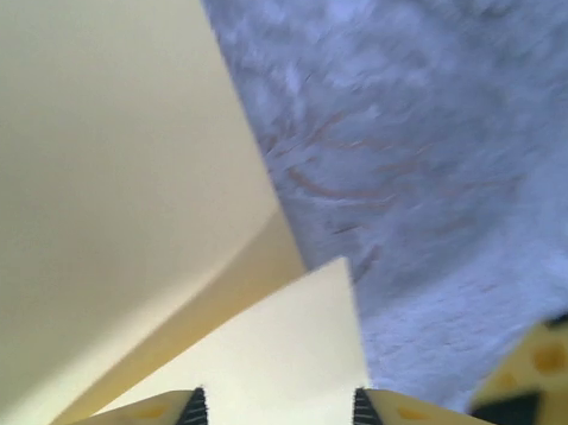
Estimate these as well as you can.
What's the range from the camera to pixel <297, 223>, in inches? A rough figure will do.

around 6 in

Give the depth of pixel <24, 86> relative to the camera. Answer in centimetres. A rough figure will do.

around 10 cm

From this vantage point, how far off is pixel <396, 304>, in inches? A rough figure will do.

around 7 in

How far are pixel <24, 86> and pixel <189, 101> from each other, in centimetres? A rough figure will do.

around 4 cm

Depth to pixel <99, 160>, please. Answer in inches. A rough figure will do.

around 4 in

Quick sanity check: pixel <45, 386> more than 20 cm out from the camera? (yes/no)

no

